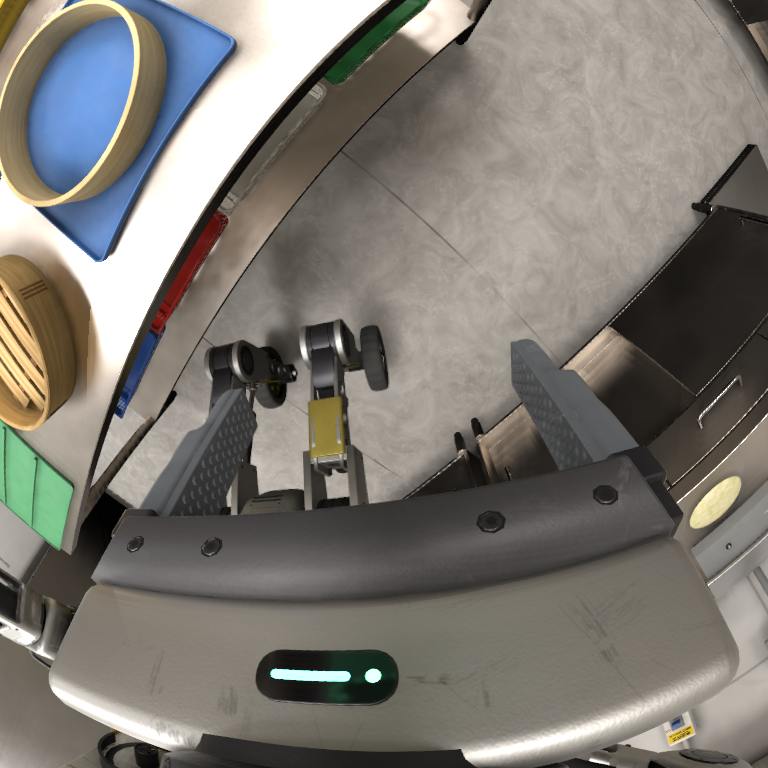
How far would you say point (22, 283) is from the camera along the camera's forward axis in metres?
0.32

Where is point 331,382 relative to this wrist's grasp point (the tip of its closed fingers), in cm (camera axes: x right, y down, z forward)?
(-10.1, -0.4, 59.0)

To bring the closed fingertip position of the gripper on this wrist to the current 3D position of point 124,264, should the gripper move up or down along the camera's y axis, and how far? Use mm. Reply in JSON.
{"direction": "up", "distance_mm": 145}

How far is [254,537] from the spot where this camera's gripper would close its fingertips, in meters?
0.10

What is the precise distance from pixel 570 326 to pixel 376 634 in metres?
1.40

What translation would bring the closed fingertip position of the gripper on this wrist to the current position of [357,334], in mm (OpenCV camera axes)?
(-86, -168, 1113)

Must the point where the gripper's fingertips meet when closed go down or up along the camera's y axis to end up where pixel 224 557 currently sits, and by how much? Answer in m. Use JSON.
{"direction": "down", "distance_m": 0.030}

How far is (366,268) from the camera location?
115.6cm

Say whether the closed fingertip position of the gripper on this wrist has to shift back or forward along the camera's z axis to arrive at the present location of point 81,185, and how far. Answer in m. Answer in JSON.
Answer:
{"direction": "forward", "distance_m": 0.110}

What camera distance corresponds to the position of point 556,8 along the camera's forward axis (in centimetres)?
69.1

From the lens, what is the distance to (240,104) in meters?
0.29

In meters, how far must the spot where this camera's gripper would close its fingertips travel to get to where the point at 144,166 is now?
0.39

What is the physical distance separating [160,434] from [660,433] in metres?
1.83

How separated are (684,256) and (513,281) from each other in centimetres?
62.4

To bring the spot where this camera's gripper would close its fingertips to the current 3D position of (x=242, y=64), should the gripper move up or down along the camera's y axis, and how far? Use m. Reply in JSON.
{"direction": "up", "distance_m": 0.324}

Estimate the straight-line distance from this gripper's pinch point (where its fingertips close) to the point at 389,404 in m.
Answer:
1.25

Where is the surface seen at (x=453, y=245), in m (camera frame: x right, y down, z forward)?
(0.218, -0.434, 1.118)

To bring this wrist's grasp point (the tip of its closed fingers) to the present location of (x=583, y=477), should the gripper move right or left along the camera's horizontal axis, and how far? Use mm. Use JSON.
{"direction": "right", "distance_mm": 39}

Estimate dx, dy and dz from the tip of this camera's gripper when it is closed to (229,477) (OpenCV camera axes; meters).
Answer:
(-0.053, 0.033, -0.026)

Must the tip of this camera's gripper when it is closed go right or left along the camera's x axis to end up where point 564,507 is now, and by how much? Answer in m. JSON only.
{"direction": "right", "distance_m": 0.033}
